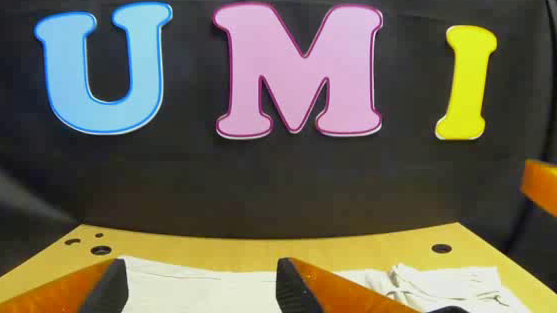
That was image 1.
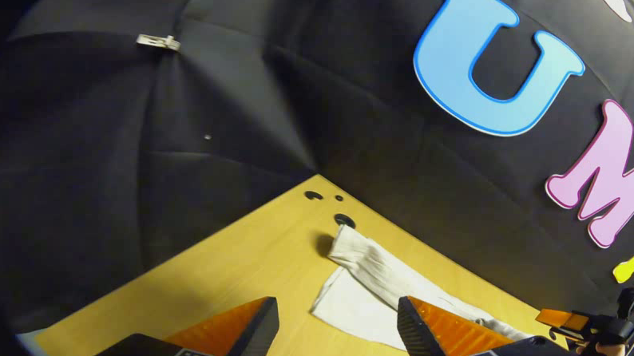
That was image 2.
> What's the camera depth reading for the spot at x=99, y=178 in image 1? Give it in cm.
70.8 cm from the camera.
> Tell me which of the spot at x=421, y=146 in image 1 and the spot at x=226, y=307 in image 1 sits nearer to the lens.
the spot at x=226, y=307 in image 1
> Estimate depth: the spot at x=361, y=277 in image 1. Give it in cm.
62.6 cm or so.
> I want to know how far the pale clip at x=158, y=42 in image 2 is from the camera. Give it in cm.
40.7 cm from the camera.
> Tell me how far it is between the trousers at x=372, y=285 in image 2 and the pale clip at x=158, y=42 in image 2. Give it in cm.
roughly 71.4 cm
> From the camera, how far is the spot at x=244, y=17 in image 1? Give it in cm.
I'd estimate 58.3 cm.
